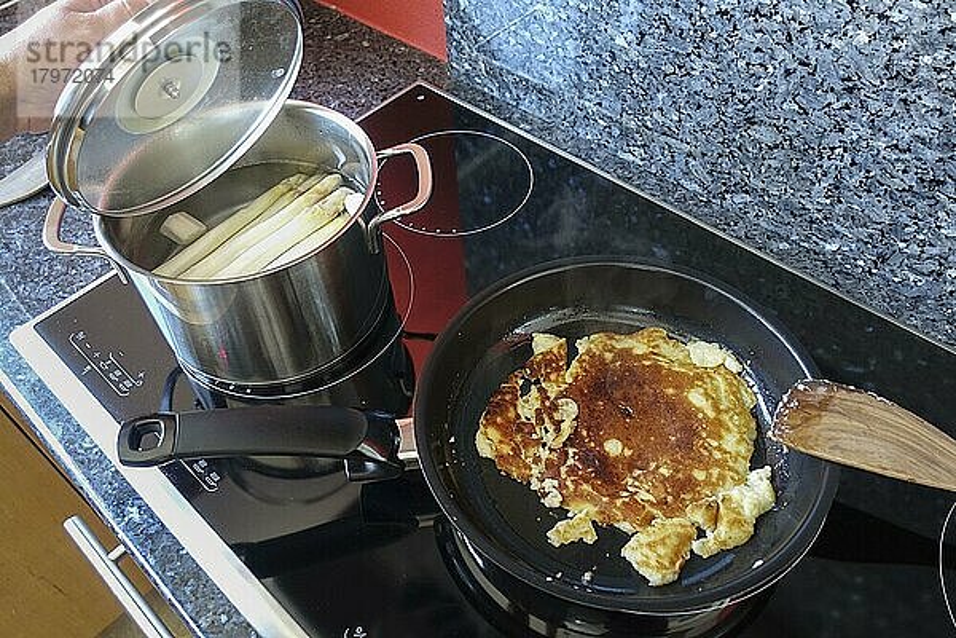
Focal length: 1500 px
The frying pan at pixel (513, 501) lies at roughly 98.8 cm from the camera.
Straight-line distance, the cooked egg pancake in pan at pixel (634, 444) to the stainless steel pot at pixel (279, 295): 25.7 cm.
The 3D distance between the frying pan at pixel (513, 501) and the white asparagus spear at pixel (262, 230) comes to 27.7 cm.
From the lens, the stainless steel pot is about 99.1 cm away.
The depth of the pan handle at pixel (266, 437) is 96.0 cm.
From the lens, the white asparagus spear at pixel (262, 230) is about 108.7 cm away.
